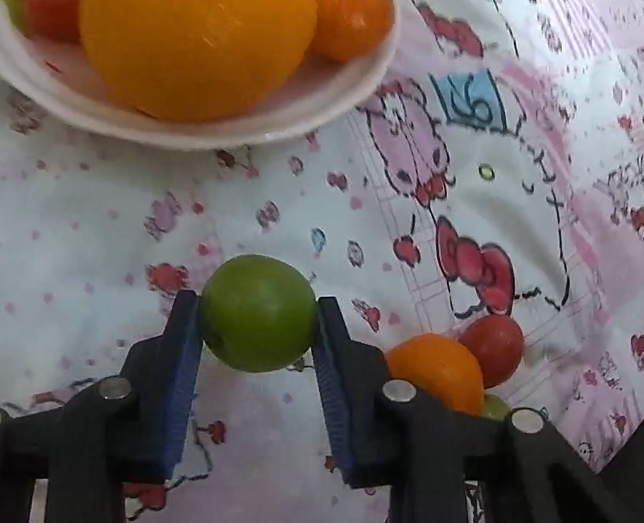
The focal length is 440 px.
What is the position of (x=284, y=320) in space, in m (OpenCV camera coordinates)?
(-0.009, 0.015, 0.111)

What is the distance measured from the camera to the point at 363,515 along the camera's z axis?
0.16 meters

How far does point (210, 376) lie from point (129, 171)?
0.08 metres

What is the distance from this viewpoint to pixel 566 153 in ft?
0.76

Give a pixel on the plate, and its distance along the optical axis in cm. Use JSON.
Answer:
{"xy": [343, 97], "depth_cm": 15.9}

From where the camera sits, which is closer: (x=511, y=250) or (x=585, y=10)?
(x=511, y=250)

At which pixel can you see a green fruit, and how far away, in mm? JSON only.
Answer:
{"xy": [255, 313], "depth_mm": 108}

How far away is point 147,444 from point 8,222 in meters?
0.11

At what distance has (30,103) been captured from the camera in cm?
13.1

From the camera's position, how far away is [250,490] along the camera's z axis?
0.14 meters

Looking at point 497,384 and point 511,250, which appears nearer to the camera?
point 497,384

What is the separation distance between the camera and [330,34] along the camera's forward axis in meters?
0.15

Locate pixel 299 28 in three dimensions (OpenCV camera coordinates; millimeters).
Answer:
(-5, -72, 121)

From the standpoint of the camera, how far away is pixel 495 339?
0.17 meters

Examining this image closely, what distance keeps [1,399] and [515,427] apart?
150mm

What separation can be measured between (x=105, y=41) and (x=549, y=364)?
24.3 centimetres

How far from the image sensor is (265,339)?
11.0 centimetres

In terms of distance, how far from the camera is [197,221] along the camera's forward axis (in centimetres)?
15.6

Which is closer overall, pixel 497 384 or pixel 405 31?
pixel 497 384
